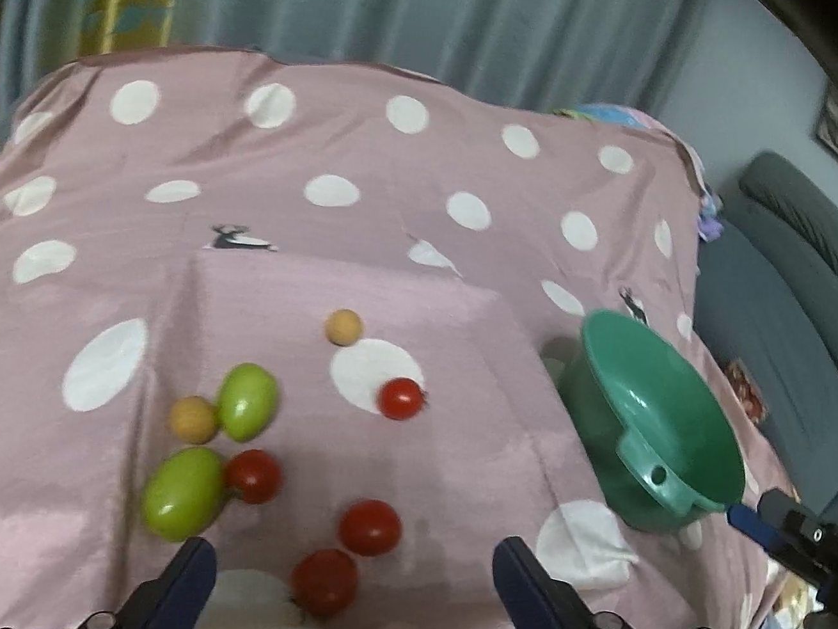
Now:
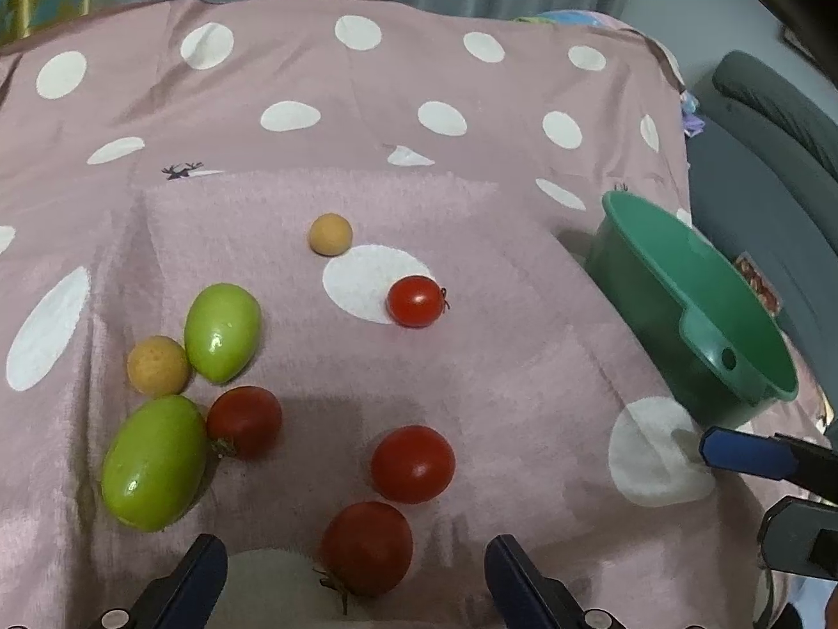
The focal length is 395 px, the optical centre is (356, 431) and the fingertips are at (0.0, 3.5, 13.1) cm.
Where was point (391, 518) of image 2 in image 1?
[346, 564]
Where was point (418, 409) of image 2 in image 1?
[384, 486]
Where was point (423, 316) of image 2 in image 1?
[404, 411]
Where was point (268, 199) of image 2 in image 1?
[298, 284]
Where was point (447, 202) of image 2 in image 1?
[449, 306]
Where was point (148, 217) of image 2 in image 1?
[197, 282]
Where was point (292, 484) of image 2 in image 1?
[280, 526]
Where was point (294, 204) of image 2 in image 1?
[319, 292]
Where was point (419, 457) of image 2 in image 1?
[376, 524]
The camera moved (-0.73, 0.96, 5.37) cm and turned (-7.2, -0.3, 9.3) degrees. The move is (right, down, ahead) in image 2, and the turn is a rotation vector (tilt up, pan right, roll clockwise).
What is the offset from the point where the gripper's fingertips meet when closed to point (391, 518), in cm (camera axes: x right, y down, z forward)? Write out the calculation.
Match in image 1: (346, 564)
Lens distortion: small
With the camera's turn undone = (346, 564) rotated by (7.2, 0.3, -9.3) degrees = (365, 511)
Parallax in x = 365 − 391 = -26 px
Pixels from centre = 365 − 356 = 9 px
Depth = (focal length × move right − pixels from centre × move ahead) / parallax = (395 × (-0.73) − 9 × 5.37) / (-26) = (-288.35 − 48.33) / (-26) = -336.68 / (-26) = 12.9 cm
Right of the camera = (x − centre x) × depth / focal length = (391 − 356) × 12.9 / 395 = 1.1 cm
Down from the camera = (y − centre y) × depth / focal length = (518 − 431) × 12.9 / 395 = 2.8 cm
Offset = (right, down, depth) − fingertips = (1.1, 2.8, 12.9) − (0.0, 3.5, 13.1) = (1.1, -0.7, -0.2) cm
Would closing now pinch that exact spot? yes
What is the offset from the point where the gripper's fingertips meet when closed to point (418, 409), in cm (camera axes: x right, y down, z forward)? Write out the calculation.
Match in image 1: (384, 486)
Lens distortion: small
With the camera's turn undone = (384, 486) rotated by (7.2, 0.3, -9.3) degrees = (390, 431)
Parallax in x = 390 − 418 = -28 px
Pixels from centre = 390 − 356 = 34 px
Depth = (focal length × move right − pixels from centre × move ahead) / parallax = (395 × (-0.73) − 34 × 5.37) / (-28) = (-288.35 − 182.58) / (-28) = -470.93 / (-28) = 16.8 cm
Right of the camera = (x − centre x) × depth / focal length = (418 − 356) × 16.8 / 395 = 2.6 cm
Down from the camera = (y − centre y) × depth / focal length = (409 − 431) × 16.8 / 395 = -0.9 cm
Offset = (right, down, depth) − fingertips = (2.6, -0.9, 16.8) − (0.0, 3.5, 13.1) = (2.6, -4.4, 3.7) cm
Would closing now pinch that exact spot? no
